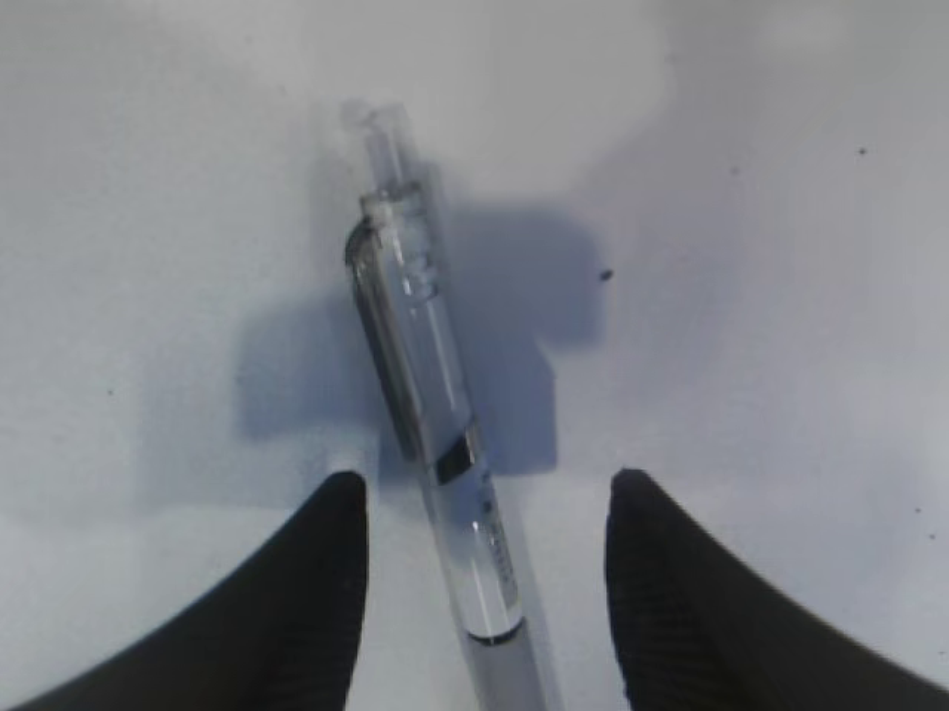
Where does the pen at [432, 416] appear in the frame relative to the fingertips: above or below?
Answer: above
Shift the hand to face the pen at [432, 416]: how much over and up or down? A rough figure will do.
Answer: 10 mm left and 14 mm up
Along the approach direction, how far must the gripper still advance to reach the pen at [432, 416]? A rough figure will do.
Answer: 11 mm
